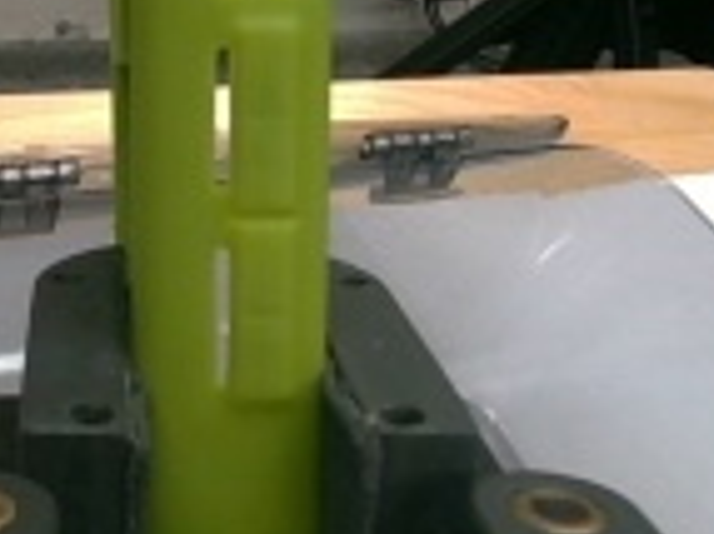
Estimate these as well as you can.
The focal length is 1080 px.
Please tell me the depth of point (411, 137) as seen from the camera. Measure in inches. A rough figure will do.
approximately 11 inches
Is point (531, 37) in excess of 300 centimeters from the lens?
no
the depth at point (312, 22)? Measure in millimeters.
approximately 85 millimeters
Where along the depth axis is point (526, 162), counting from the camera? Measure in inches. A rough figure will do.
approximately 11 inches
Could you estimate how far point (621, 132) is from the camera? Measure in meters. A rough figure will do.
approximately 0.54 meters
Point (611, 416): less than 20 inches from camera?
yes
